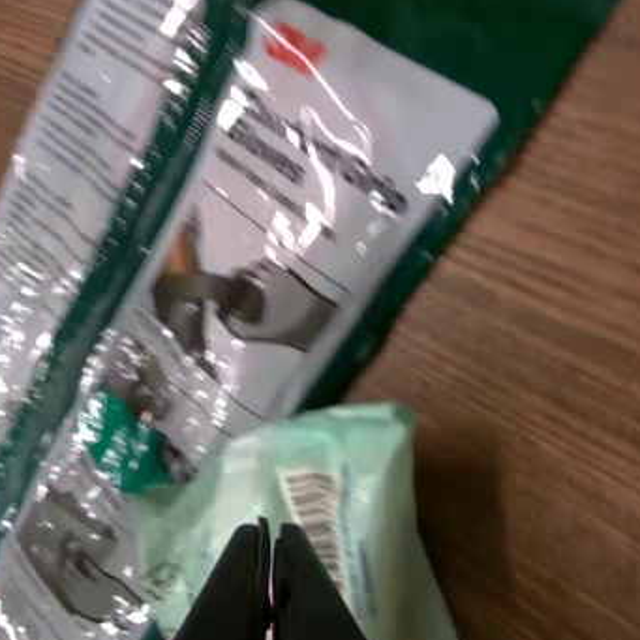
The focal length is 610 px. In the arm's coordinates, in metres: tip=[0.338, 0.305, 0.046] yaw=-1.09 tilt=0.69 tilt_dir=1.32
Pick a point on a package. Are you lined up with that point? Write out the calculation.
Package: at (273, 136)
Where the gripper would land if lowered straight down: (337, 512)
Gap right in the picture ≈ -0.030 m
Gap up in the picture ≈ 0.083 m
Picture right, in the arm's axes = (cos(yaw), sin(yaw)) = (cos(-1.09), sin(-1.09)) = (0.462, -0.887)
Picture up, in the arm's axes = (-sin(yaw), cos(yaw)) = (0.887, 0.462)
Move = gap right · picture right + gap up · picture up = -0.030 · (0.462, -0.887) + 0.083 · (0.887, 0.462) = (0.060, 0.065) m
Target = tip + move = (0.338, 0.305) + (0.060, 0.065) = (0.398, 0.370) m
Distance to move = √(0.060² + 0.065²) = 0.088 m
Lined up (within 0.02 m)? 0.088 ≥ 0.02, so no
